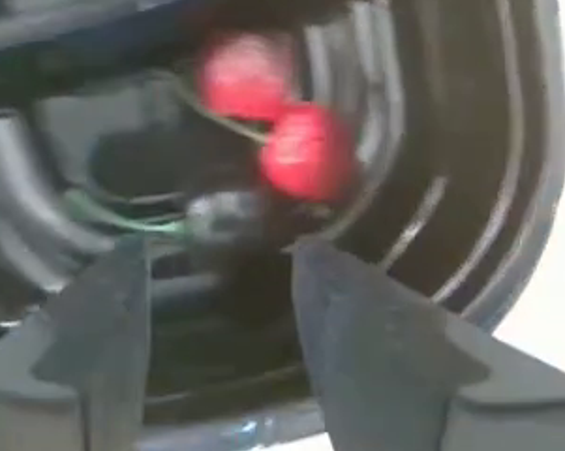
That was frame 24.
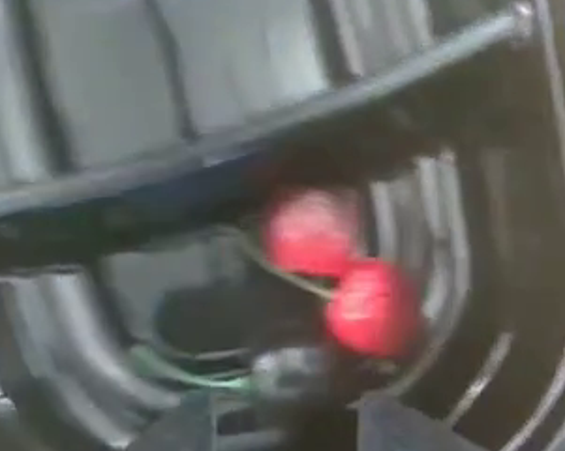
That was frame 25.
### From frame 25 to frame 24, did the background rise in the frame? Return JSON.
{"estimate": "yes"}

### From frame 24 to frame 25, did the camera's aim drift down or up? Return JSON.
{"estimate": "up"}

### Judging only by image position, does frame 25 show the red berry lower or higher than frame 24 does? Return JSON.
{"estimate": "lower"}

